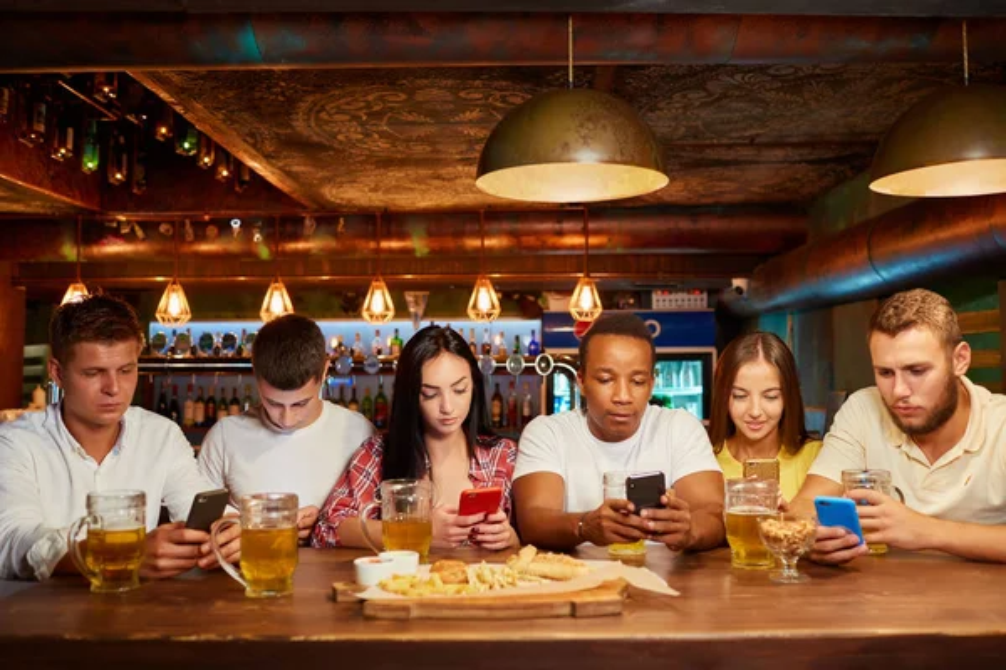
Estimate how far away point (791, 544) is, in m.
2.090
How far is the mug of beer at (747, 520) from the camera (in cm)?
219.5
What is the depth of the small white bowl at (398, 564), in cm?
198.9
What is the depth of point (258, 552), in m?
1.937
